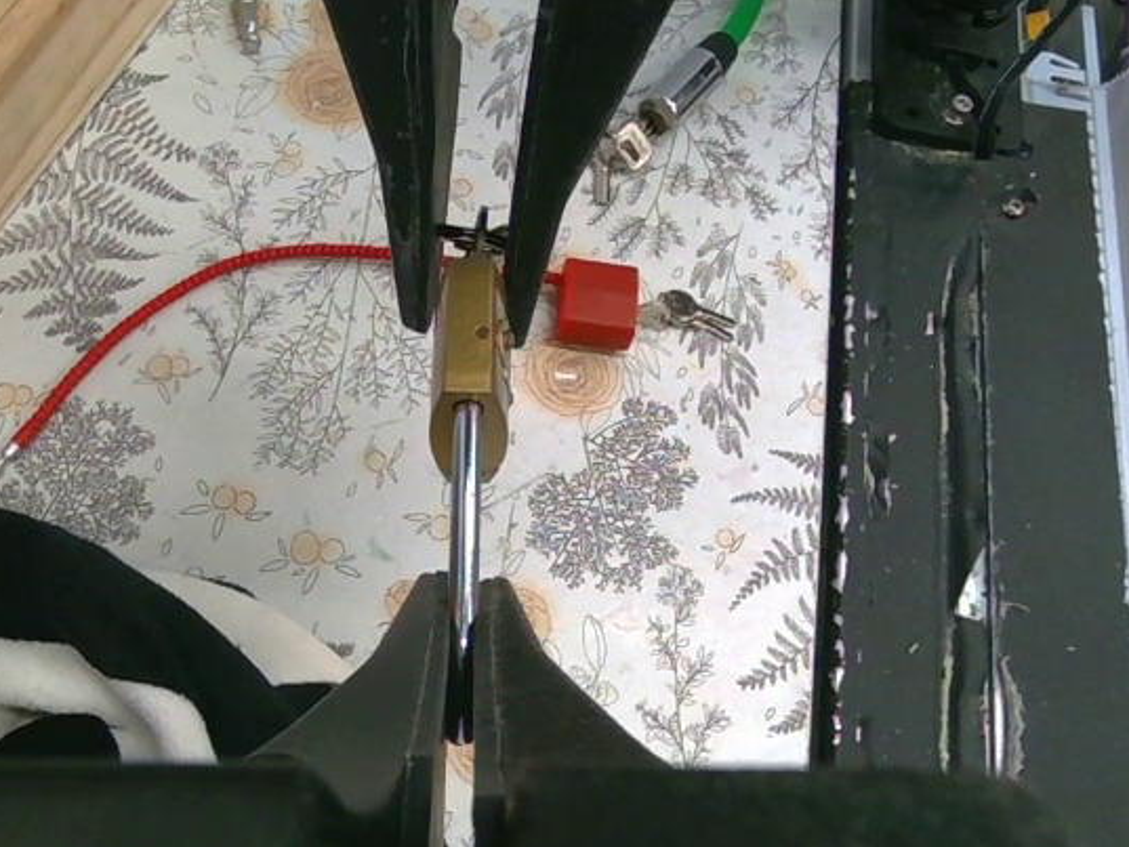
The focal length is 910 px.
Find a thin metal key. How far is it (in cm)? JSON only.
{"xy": [688, 316], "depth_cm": 38.1}
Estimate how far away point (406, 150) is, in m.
0.142
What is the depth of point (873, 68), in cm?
43.2
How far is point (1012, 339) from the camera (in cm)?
39.1
